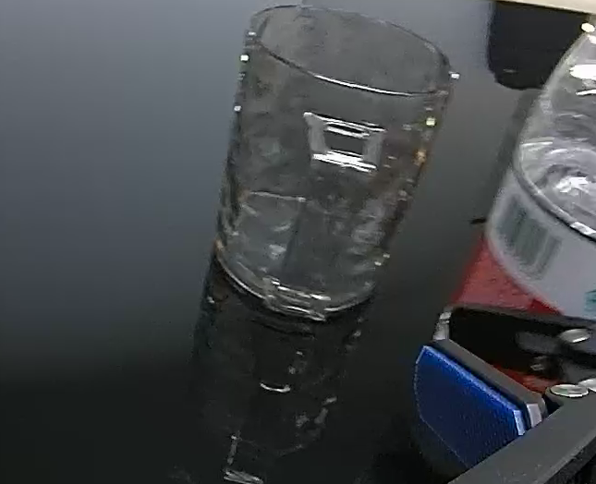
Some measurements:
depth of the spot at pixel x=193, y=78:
40.0 cm
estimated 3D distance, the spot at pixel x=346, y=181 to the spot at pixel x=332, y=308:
5.3 cm
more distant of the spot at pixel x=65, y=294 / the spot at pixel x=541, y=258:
The spot at pixel x=65, y=294
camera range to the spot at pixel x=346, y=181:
22.2 cm
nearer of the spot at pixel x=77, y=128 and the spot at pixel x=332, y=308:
The spot at pixel x=332, y=308
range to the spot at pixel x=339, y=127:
21.2 cm
